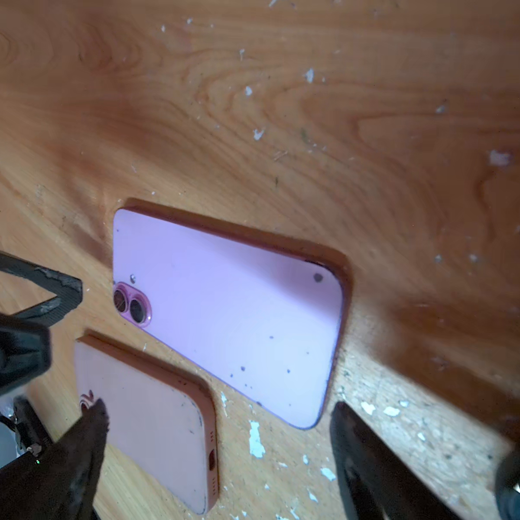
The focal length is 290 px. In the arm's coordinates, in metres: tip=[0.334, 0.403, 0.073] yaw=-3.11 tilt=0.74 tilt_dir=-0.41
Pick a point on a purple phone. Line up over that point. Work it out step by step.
Purple phone: pixel (238, 304)
Spot straight below the gripper: (280, 359)
Offset right in the image ≈ -0.023 m
Offset up in the image ≈ 0.020 m
Image right, in the arm's axes = (cos(yaw), sin(yaw)) = (cos(-3.11), sin(-3.11)) = (-1.000, -0.032)
Image up, in the arm's axes = (-sin(yaw), cos(yaw)) = (0.032, -1.000)
Move = offset right * image right + offset up * image up = -0.023 * (-1.000, -0.032) + 0.020 * (0.032, -1.000) = (0.024, -0.019) m
Goal = tip + move = (0.334, 0.403) + (0.024, -0.019) = (0.358, 0.384) m
Distance to move = sqrt(0.024^2 + (-0.019)^2) = 0.031 m
Already lined up (within 0.02 m)? 0.031 >= 0.02, so no
